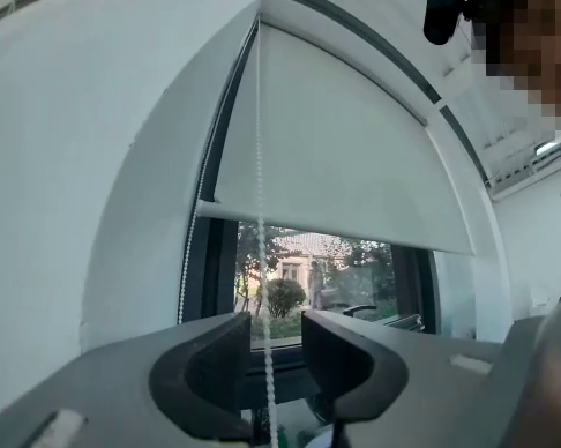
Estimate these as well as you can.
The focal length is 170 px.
Which sits in front relative to the camera, the point at (x=341, y=120) or the point at (x=278, y=118)? Answer: point at (x=278, y=118)
whats closer to the camera the point at (x=281, y=355) or the point at (x=386, y=202) Answer: point at (x=281, y=355)
Is the point at (x=299, y=77) out past 20 cm from the camera? Yes or no? Answer: Yes.
Now find how far the point at (x=281, y=355) is from the point at (x=386, y=202). Give it in cm. Answer: 42.6
Determine the distance from the point at (x=299, y=77) to the point at (x=278, y=118). Give it in cm. Answer: 24.9
